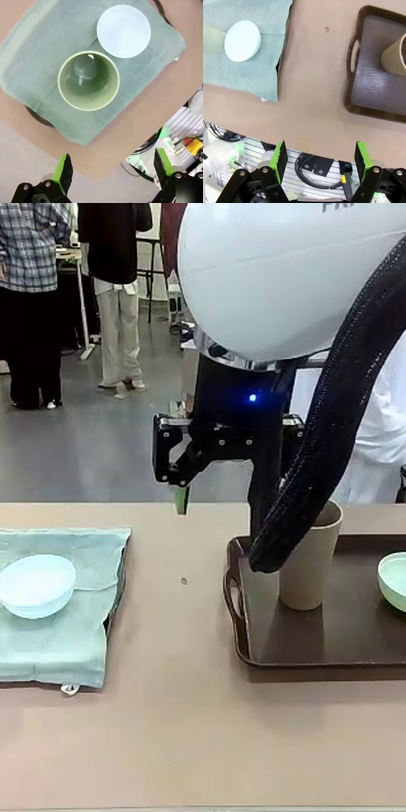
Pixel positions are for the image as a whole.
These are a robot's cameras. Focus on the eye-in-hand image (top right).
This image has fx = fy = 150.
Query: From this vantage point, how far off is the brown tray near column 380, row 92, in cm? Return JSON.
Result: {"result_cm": 36.9}
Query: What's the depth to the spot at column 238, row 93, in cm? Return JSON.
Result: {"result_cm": 45.6}
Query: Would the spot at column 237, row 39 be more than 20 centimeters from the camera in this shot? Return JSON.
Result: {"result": true}
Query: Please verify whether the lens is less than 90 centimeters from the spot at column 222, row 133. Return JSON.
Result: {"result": true}
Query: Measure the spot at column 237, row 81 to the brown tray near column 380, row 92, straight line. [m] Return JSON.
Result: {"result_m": 0.403}
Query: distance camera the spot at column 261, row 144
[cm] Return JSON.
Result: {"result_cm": 64.0}
